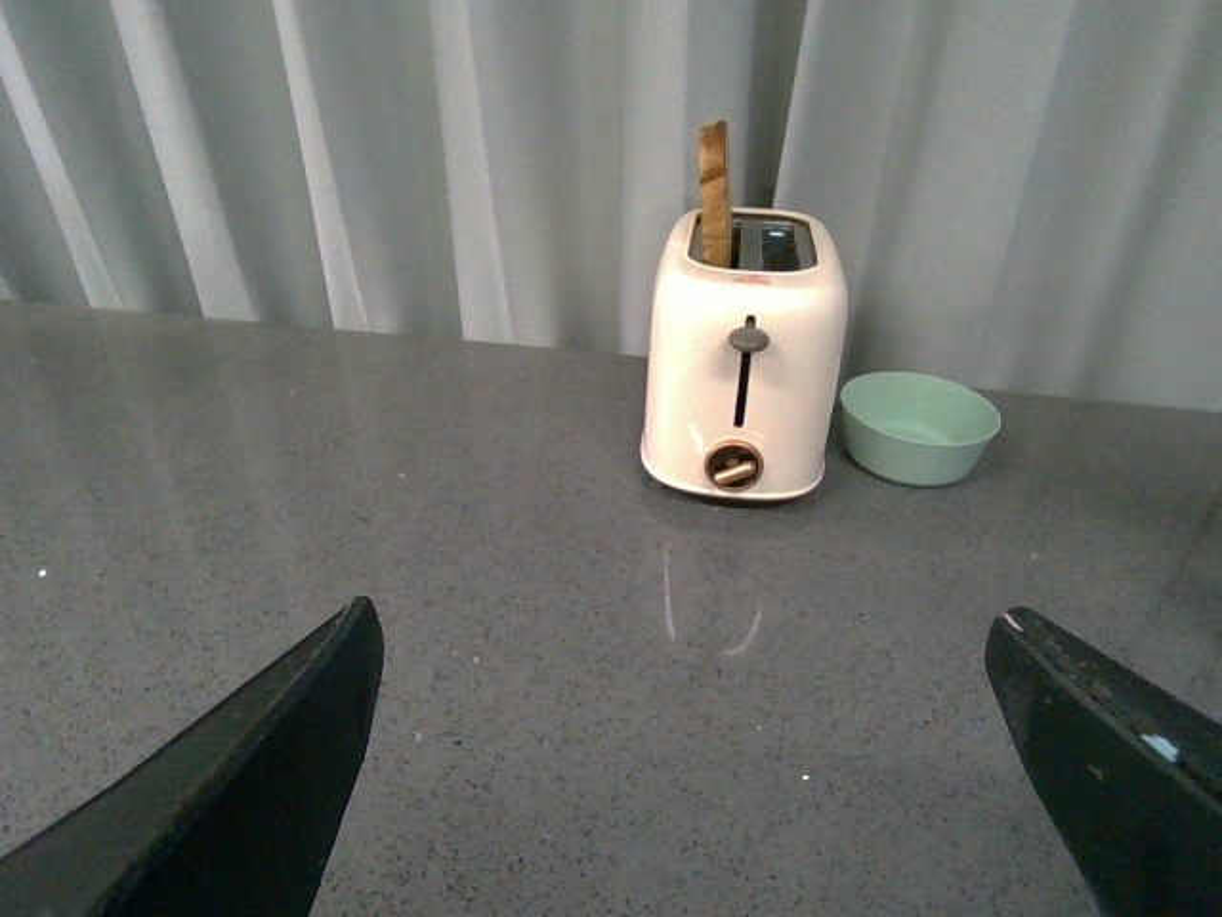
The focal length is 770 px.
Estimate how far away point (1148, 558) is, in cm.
50.6
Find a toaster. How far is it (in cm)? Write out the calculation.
Location: (749, 333)
Opposite edges: (649, 345), (839, 362)
Span in pixels = sqrt((839 - 649)^2 + (362 - 345)^2) = 191 px
Physical span: about 12.3 cm
Distance from the camera = focal length * physical span / span in pixels = 770 * 12.3 / 191 = 49.6 cm
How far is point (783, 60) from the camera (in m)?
0.608
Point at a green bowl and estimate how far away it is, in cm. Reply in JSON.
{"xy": [913, 419], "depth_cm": 65.1}
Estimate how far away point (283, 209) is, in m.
0.781
